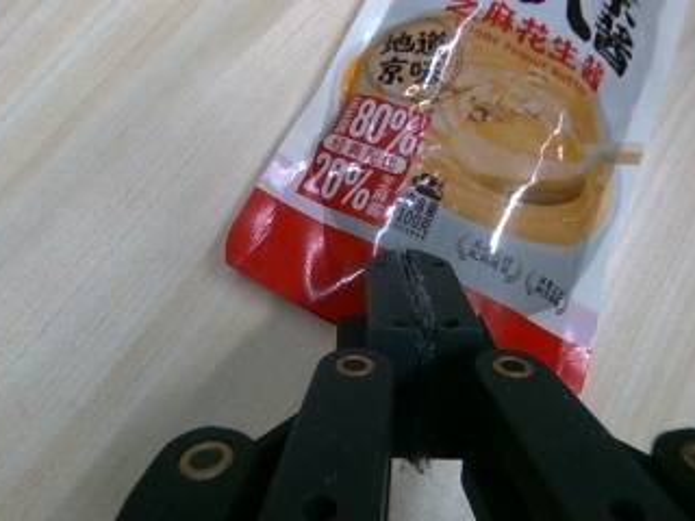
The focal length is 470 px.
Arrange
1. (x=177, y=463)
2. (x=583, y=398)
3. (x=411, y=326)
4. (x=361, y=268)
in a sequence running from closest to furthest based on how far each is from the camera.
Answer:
(x=177, y=463), (x=411, y=326), (x=361, y=268), (x=583, y=398)

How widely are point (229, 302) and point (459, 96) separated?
76 millimetres

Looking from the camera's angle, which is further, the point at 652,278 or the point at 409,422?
the point at 652,278

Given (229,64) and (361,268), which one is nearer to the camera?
(361,268)

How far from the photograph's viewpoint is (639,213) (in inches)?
5.43

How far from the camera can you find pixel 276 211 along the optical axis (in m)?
0.116

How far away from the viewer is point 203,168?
12.3 cm

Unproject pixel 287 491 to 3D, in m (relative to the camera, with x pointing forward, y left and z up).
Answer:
(0.050, 0.006, -0.024)

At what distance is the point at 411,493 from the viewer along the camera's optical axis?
0.354 feet

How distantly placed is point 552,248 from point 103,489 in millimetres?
119

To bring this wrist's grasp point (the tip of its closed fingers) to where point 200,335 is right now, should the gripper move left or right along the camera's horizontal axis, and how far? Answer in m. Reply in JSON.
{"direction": "left", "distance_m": 0.049}

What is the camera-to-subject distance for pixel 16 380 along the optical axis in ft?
0.355

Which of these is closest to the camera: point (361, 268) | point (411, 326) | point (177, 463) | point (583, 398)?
point (177, 463)

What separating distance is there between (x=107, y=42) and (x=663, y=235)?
0.166 metres

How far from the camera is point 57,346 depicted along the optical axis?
111mm

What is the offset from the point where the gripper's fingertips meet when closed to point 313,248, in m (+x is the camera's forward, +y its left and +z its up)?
(0.002, 0.021, 0.010)

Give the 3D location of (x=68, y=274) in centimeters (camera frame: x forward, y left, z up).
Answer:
(11.4, 6.6, -0.3)

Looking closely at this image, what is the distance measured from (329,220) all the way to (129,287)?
5.1cm

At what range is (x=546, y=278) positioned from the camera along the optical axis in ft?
0.380

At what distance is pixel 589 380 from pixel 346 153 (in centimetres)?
8.9

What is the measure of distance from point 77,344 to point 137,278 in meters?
0.020

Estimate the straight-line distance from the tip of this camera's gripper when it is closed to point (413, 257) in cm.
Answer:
1.9

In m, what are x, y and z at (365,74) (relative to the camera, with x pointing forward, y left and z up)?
(0.120, -0.005, 0.047)

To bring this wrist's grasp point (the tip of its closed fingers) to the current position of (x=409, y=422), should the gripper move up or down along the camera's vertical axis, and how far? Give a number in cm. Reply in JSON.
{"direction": "down", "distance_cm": 1.9}

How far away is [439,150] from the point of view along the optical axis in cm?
11.3

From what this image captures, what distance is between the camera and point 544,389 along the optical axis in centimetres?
6.5

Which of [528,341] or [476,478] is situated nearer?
[476,478]
